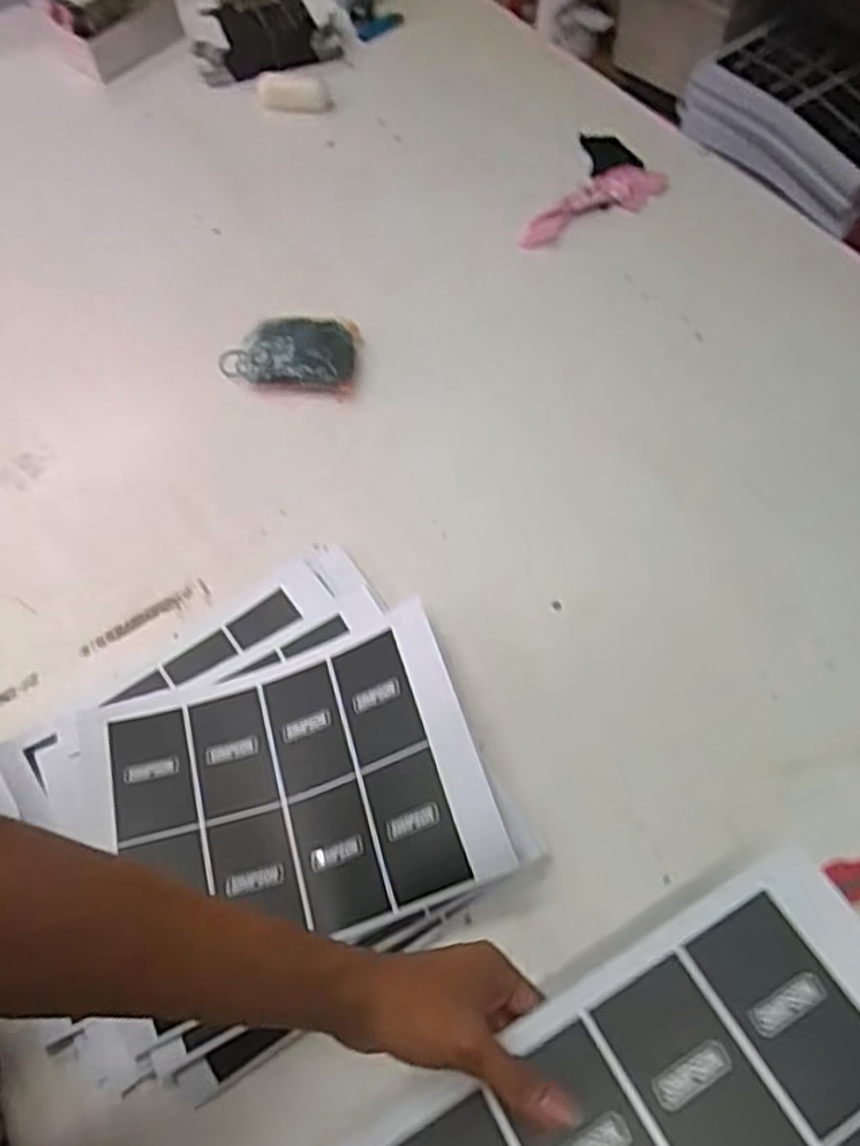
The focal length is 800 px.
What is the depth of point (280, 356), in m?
0.889
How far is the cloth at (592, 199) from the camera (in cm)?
102.7
